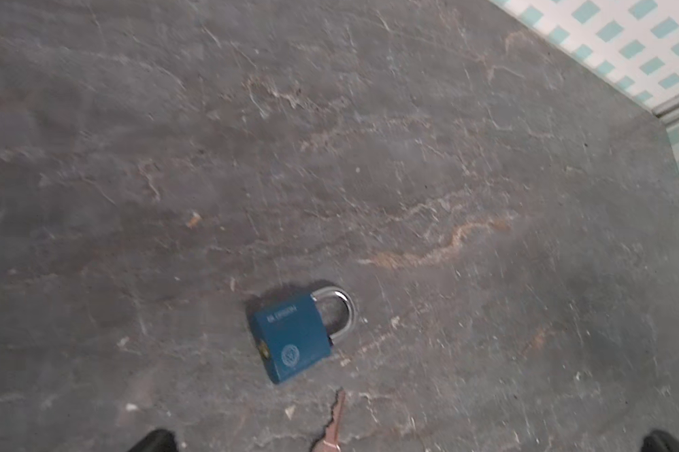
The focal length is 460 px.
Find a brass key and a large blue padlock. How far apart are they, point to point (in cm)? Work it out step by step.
Brass key: pixel (330, 438), depth ≈ 25.6 cm
Large blue padlock: pixel (295, 330), depth ≈ 25.3 cm
Offset across the image ≈ 6.1 cm
Depth offset = 25.6 - 25.3 = 0.3 cm
Total distance = √(offset across the image² + depth offset²) = √(6.1² + 0.3²) = 6.1 cm
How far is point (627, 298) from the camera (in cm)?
51.1
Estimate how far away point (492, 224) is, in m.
0.411
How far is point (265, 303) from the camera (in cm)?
26.3
